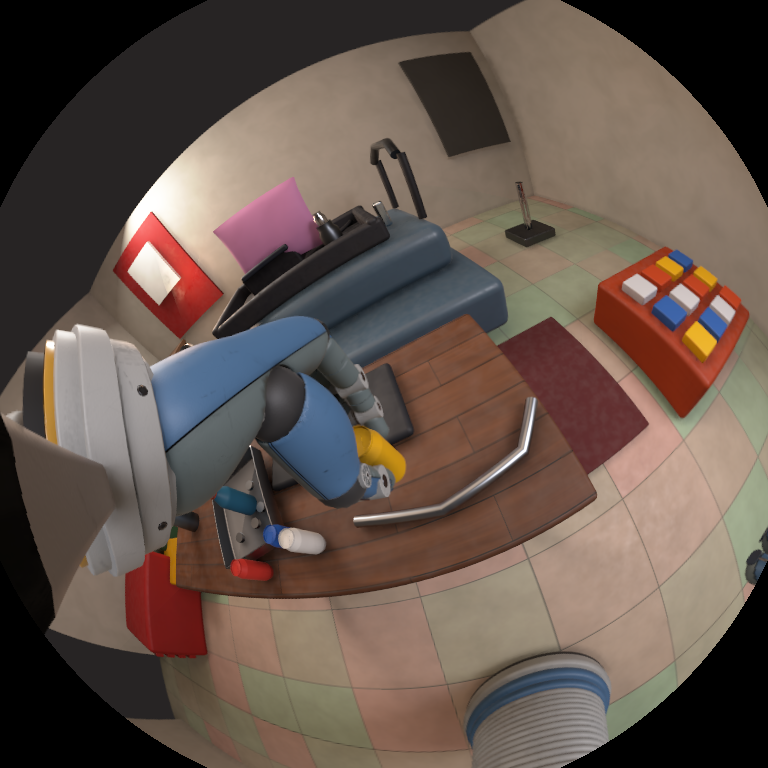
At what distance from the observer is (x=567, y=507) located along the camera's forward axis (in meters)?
0.272

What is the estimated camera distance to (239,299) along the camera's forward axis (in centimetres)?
185.6

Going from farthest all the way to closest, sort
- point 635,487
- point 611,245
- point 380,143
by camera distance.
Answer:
point 611,245 > point 380,143 > point 635,487

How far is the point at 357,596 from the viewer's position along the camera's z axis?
95.4 cm

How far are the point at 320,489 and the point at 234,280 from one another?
3463mm

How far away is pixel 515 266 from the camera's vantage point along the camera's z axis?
1818 mm

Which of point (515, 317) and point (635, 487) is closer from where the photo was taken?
point (635, 487)

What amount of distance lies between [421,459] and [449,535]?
0.144 metres

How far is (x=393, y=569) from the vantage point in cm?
33.3

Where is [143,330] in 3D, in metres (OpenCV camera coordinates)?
(-3.710, -0.825, 2.620)

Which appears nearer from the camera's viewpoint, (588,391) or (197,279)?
(588,391)

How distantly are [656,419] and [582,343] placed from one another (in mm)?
636

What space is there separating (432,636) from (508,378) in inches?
45.04

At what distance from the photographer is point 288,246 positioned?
1534 mm

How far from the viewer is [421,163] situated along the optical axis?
2.176m

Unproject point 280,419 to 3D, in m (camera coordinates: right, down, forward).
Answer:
(-0.046, 0.016, 0.106)

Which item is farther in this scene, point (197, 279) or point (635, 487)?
point (197, 279)

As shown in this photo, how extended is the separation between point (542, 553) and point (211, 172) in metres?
4.098

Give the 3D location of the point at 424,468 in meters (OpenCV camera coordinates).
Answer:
(0.070, 0.146, 0.419)

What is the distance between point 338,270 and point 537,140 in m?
3.219

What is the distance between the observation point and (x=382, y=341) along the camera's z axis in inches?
51.94

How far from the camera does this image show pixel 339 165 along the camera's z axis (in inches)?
80.82

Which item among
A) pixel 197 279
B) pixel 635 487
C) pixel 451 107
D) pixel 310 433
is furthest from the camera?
pixel 197 279
